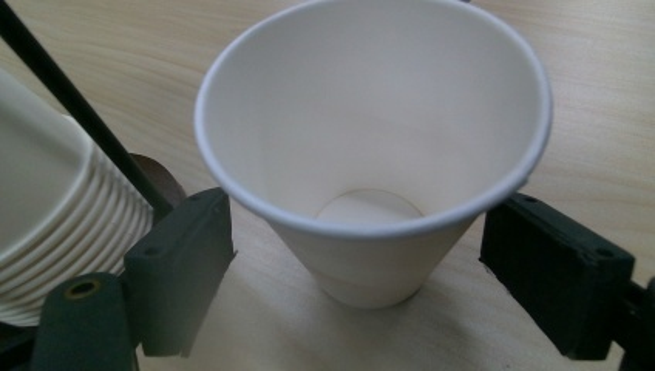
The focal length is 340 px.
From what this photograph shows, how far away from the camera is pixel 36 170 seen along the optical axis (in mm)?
102

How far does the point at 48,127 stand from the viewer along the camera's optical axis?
0.11m

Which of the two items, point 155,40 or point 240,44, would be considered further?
point 155,40

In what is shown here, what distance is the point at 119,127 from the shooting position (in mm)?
215

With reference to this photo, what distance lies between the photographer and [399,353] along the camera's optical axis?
0.404 feet

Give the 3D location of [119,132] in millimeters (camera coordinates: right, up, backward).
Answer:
(-132, 34, -212)

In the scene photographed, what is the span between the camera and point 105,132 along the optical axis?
11.6 centimetres

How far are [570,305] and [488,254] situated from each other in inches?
0.98

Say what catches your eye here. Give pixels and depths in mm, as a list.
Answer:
- single white paper cup (371, 155): 139 mm

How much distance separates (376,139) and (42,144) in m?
0.11

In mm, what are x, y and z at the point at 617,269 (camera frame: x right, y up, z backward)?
(53, -16, -61)

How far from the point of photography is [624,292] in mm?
63

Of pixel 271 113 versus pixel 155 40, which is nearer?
pixel 271 113

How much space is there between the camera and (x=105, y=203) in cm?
12.4

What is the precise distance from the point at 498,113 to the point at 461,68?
0.060ft

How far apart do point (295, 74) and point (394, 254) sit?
0.07m

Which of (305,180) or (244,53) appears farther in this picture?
(305,180)

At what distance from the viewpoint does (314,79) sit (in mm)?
108
